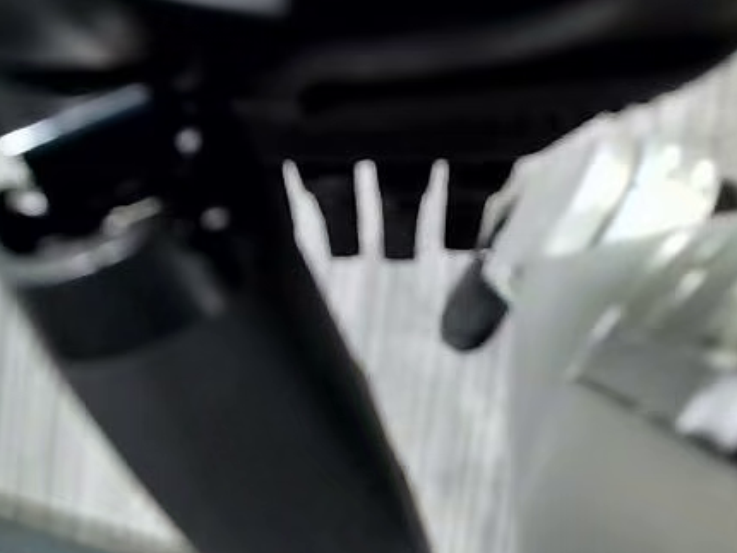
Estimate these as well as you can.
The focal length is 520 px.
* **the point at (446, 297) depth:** 0.604m
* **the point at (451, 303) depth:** 0.591m
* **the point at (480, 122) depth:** 0.061m
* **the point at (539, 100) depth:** 0.058m
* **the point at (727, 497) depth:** 0.128m
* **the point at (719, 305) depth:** 0.157m
